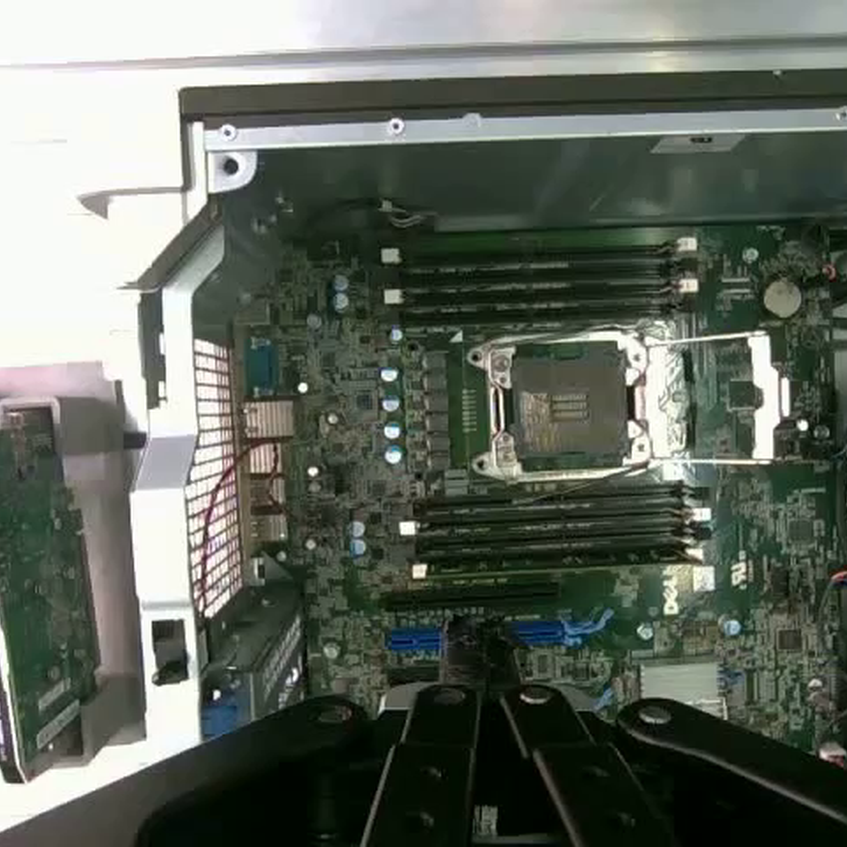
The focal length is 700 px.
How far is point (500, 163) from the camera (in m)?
0.24
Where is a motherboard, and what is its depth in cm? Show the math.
Location: (560, 433)
Edge pixels: (248, 458), (829, 489)
Apparent size = sqrt((829 - 248)**2 + (489 - 458)**2) = 582 px
Actual size ~ 30.0 cm
Depth = focal length * actual size / apparent size = 700 * 30.0 / 582 = 36.1 cm
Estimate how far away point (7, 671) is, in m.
0.29
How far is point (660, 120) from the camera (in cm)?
21.0
